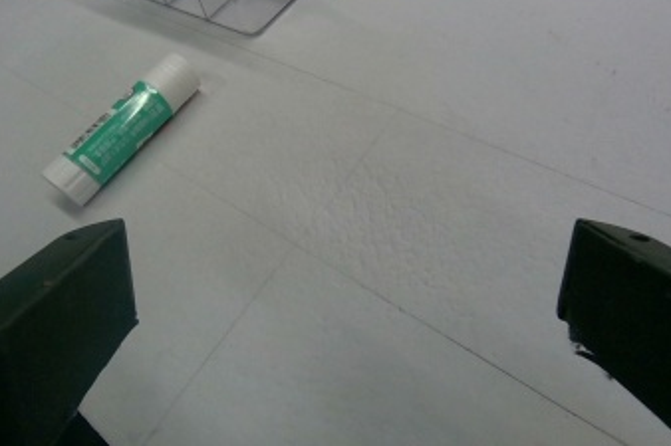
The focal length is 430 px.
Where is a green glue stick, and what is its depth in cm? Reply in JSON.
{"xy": [100, 153], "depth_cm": 21.8}
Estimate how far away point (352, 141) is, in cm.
22.2
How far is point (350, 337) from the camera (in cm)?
17.3
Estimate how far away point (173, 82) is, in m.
0.238
